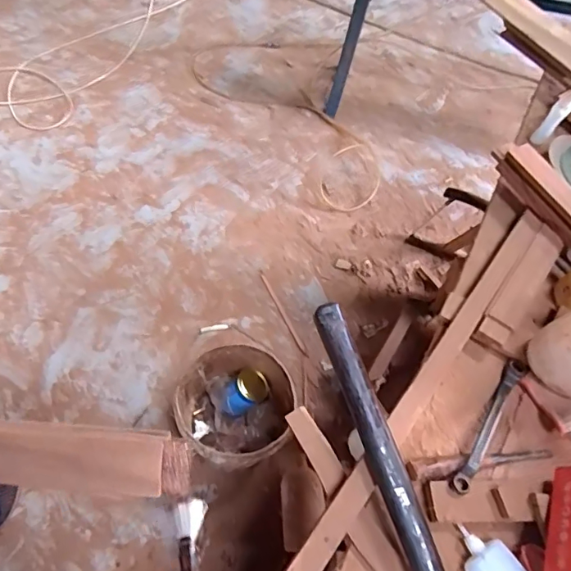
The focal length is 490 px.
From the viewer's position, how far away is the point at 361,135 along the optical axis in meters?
1.719

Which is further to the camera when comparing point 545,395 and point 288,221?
point 288,221

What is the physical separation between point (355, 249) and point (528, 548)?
1.049m

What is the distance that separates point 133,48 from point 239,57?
16.25 inches

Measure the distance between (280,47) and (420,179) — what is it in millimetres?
799

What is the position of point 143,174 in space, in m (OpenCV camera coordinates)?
(-0.471, -0.368, 1.557)

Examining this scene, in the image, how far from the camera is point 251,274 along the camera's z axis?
56.44 inches

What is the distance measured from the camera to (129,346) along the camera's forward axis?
1313mm

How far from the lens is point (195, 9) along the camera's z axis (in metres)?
2.000

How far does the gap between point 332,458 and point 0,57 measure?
6.068ft

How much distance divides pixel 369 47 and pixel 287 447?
62.09 inches

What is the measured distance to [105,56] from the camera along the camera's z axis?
1.763 m

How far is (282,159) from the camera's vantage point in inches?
65.92

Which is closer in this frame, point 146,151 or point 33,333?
point 33,333

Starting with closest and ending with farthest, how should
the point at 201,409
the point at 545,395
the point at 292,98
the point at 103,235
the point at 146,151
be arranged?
the point at 545,395
the point at 201,409
the point at 103,235
the point at 146,151
the point at 292,98

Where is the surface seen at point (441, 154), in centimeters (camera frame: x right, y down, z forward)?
(53.7, -46.1, 177.4)

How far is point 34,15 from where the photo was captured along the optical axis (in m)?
1.800

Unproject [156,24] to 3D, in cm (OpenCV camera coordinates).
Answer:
(-53.7, -107.2, 193.8)

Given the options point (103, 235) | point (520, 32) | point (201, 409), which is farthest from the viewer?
point (103, 235)

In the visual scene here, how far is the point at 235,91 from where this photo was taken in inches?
71.07

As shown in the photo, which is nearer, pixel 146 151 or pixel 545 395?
pixel 545 395

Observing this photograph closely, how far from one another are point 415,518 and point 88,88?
5.772ft

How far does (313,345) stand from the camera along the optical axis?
1.371 metres
